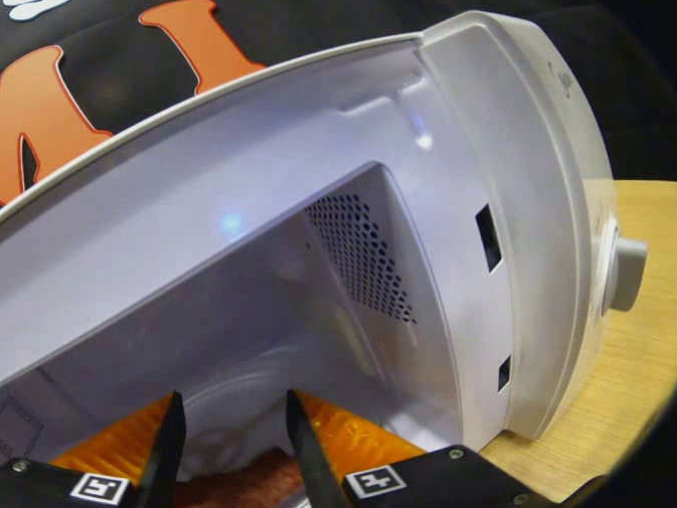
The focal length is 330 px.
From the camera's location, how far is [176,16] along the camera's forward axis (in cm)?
39.2

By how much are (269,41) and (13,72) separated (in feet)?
1.62

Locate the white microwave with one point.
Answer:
(516,185)

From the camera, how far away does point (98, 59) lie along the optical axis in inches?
13.08

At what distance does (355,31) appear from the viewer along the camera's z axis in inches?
23.07

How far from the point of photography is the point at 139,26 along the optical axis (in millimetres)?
359

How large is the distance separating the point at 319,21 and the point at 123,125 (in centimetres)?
50.4

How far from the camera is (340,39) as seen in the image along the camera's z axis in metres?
0.57

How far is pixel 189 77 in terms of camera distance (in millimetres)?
426

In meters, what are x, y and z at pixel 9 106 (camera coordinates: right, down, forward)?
(-0.501, -0.295, 0.256)

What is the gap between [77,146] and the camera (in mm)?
343

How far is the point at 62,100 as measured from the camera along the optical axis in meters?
0.31

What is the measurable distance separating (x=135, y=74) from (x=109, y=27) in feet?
0.50

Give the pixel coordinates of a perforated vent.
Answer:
(365, 256)

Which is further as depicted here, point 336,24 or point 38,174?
point 336,24

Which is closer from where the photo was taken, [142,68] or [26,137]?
[26,137]

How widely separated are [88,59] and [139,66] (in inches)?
3.93

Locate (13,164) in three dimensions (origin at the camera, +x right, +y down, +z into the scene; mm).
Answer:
(-482, -169, 283)
